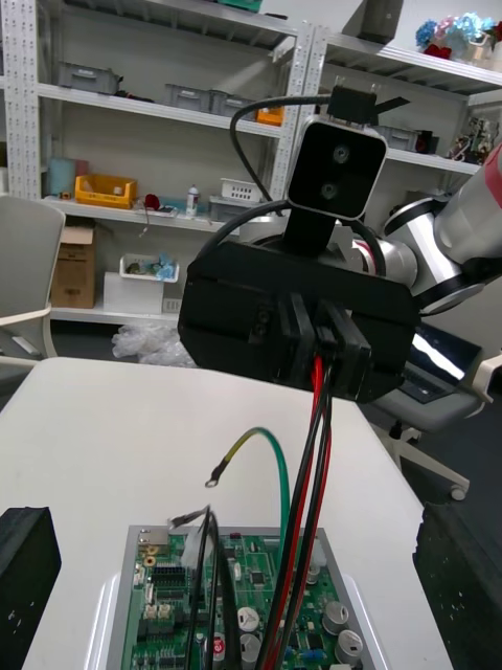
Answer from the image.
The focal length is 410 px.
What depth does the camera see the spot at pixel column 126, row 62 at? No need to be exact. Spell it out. Ninety-eight inches
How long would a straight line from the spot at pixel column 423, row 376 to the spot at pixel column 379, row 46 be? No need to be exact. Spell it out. Seventy-four inches
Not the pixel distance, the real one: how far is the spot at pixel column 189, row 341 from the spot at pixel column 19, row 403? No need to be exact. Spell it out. Twenty-eight inches
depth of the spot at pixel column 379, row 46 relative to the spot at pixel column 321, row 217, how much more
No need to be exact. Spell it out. Eighty-one inches
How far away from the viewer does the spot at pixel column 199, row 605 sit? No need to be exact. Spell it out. Thirteen inches
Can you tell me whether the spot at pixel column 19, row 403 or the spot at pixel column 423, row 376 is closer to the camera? The spot at pixel column 19, row 403
